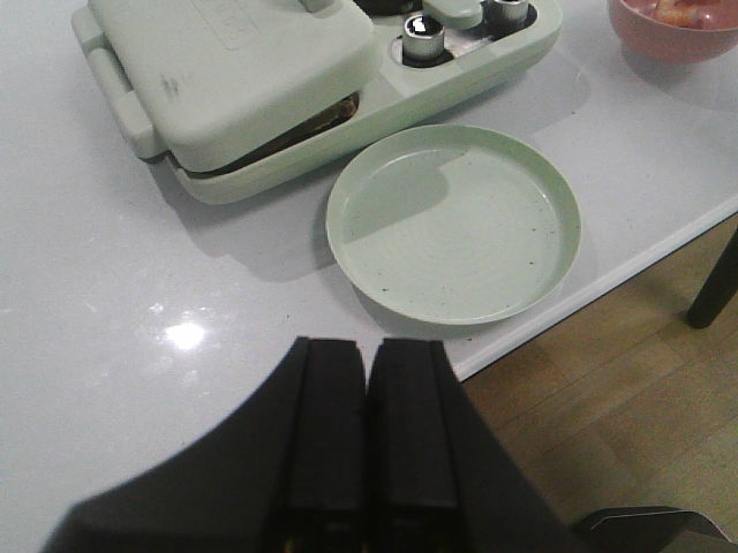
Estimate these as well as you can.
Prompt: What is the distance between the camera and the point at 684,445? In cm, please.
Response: About 107.3 centimeters.

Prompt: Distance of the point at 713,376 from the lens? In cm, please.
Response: About 114.5 centimeters.

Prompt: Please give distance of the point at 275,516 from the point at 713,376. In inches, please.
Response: About 51.3 inches.

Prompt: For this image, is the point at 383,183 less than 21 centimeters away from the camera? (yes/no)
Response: No.

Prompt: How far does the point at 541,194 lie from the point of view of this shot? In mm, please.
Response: About 440 millimeters.

